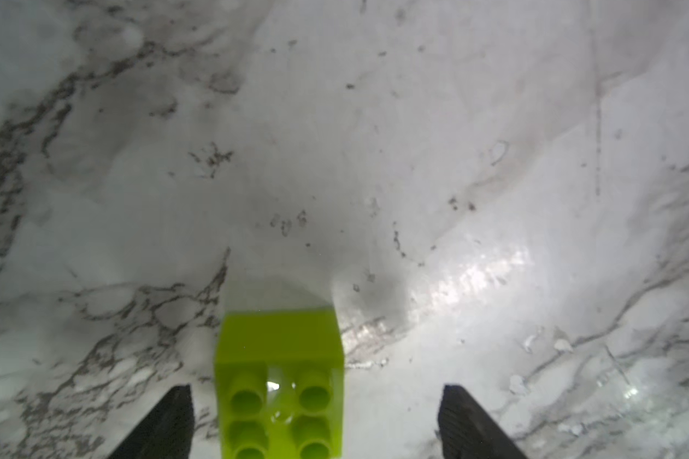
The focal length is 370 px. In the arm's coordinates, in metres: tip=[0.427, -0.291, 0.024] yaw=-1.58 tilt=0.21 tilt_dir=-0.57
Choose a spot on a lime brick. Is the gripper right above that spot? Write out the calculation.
Lime brick: pixel (280, 407)
Spot straight below the gripper: (310, 403)
Gap right in the picture ≈ -0.008 m
Gap up in the picture ≈ 0.008 m
Picture right, in the arm's axes = (cos(yaw), sin(yaw)) = (cos(-1.58), sin(-1.58)) = (-0.009, -1.000)
Picture up, in the arm's axes = (-sin(yaw), cos(yaw)) = (1.000, -0.009)
Move = gap right × picture right + gap up × picture up = -0.008 × (-0.009, -1.000) + 0.008 × (1.000, -0.009) = (0.008, 0.008) m
Target = tip + move = (0.427, -0.291) + (0.008, 0.008) = (0.435, -0.283) m
Length of the move = √(0.008² + 0.008²) = 0.011 m
Lined up (within 0.02 m)? 0.011 < 0.02, so yes
